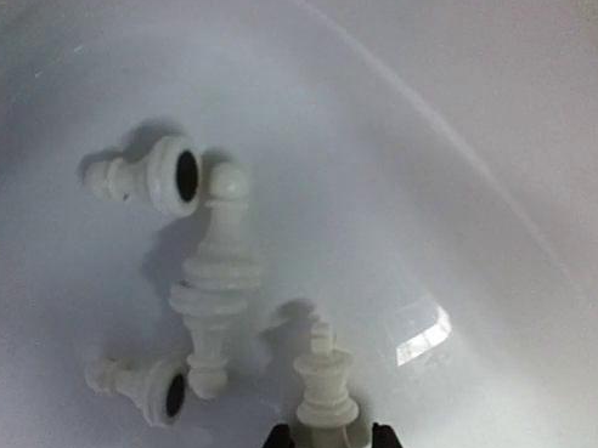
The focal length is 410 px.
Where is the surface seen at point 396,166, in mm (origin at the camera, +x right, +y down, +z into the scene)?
(20, -12, 83)

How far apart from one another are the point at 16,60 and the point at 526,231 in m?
0.127

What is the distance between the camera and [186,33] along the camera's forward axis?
0.077 meters

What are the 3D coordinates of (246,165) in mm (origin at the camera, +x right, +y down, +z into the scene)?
(-11, -12, 82)

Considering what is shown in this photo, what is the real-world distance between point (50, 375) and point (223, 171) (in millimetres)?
72

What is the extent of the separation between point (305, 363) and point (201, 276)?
3.1 centimetres

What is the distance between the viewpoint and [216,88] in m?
0.080

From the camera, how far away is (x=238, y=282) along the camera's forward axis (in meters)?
0.083

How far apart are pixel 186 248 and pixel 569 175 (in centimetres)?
9.3

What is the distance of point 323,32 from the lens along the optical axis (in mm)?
80

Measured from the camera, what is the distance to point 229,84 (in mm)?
80

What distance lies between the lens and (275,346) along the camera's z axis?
8.9 cm

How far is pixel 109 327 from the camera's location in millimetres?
88

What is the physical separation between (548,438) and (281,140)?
115 mm

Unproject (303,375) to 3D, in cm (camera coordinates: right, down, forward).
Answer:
(0.1, 3.4, 8.8)

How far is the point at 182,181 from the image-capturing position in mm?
79

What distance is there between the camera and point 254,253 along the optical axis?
0.085 meters

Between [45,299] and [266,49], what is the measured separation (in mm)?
78
